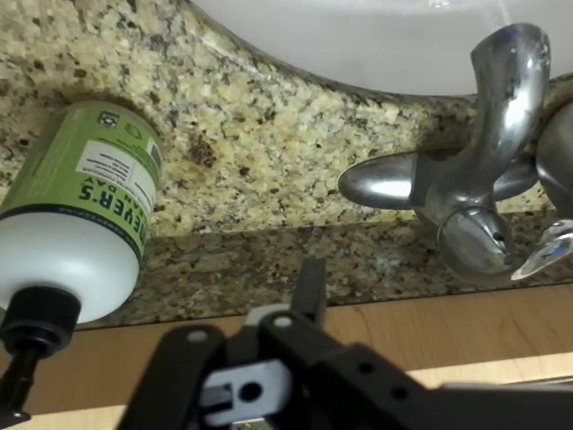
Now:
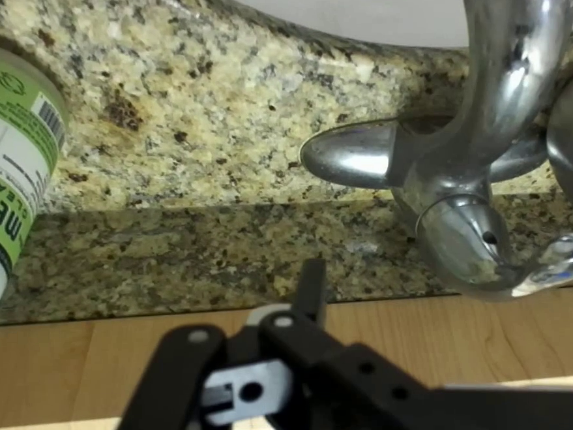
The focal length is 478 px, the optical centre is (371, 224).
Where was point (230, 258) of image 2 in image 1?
[282, 270]
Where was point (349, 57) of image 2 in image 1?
[380, 105]
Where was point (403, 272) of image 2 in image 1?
[425, 276]
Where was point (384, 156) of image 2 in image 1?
[407, 181]
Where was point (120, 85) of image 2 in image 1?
[203, 131]
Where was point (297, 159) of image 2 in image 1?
[335, 187]
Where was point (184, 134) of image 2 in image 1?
[247, 169]
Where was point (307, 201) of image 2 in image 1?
[341, 223]
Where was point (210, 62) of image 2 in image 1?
[274, 112]
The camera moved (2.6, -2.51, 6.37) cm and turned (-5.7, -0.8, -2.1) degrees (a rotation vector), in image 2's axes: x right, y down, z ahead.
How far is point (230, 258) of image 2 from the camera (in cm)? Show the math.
Match in image 1: (282, 270)
Lens distortion: small
Without the rotation = (282, 270) rotated by (5.7, 0.8, 2.1) degrees = (289, 219)
Disparity in x = 289 − 230 = 59 px
Pixels from centre = 289 − 371 = -82 px
Depth = (focal length × move right − pixels from centre × move ahead) ÷ disparity = (478 × 2.6 − (-82) × 6.37) ÷ 59 = (1242.8 − (-522.34)) ÷ 59 = 1765.14 ÷ 59 = 29.9 cm
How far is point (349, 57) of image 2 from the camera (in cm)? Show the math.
Match in image 1: (380, 105)
Lens distortion: small
Without the rotation = (380, 105) rotated by (5.7, 0.8, 2.1) degrees = (392, 54)
Disparity in x = 392 − 349 = 43 px
Pixels from centre = 392 − 371 = 21 px
Depth = (focal length × move right − pixels from centre × move ahead) ÷ disparity = (478 × 2.6 − 21 × 6.37) ÷ 43 = (1242.8 − 133.77) ÷ 43 = 1109.03 ÷ 43 = 25.8 cm
